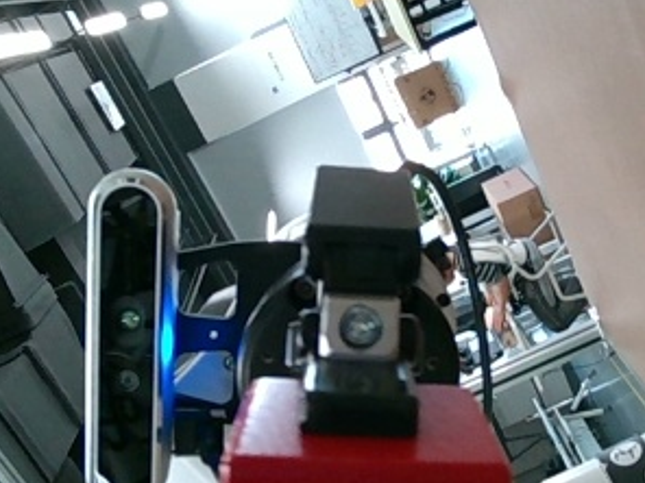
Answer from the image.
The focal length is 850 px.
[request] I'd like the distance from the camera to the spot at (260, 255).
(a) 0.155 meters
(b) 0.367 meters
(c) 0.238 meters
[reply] b
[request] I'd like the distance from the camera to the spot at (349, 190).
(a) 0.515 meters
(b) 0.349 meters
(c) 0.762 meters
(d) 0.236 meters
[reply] d
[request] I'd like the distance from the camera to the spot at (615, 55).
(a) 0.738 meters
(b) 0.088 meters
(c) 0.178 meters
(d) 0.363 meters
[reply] a
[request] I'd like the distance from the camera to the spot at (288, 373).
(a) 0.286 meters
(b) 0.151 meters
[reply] a
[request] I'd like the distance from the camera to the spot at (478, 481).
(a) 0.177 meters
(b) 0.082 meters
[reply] a
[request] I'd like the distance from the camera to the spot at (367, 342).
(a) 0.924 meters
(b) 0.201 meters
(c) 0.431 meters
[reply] b
